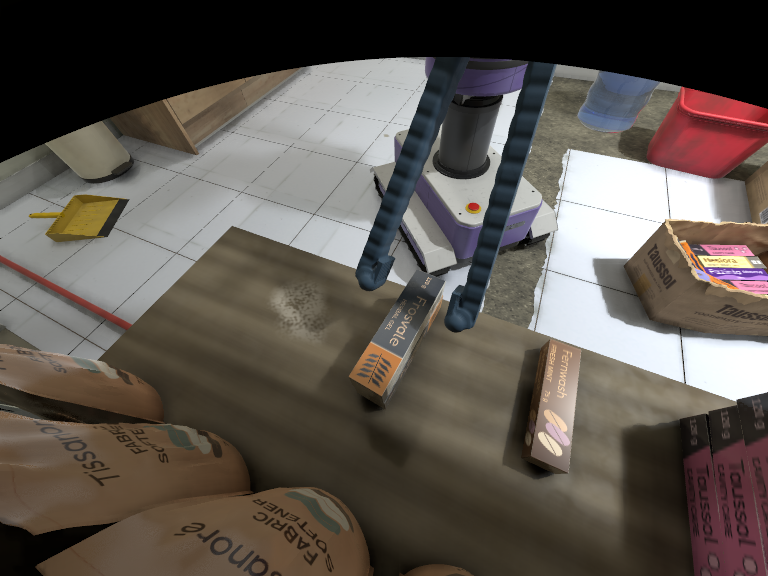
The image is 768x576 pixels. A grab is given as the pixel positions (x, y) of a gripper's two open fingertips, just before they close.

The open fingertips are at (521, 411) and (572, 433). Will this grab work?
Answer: Yes

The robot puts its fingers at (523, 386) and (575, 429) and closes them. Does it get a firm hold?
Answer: Yes

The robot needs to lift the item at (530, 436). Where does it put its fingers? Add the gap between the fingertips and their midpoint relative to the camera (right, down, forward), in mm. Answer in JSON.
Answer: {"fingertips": [[519, 379], [580, 427]], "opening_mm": 80, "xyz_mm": [205, 143, 362]}

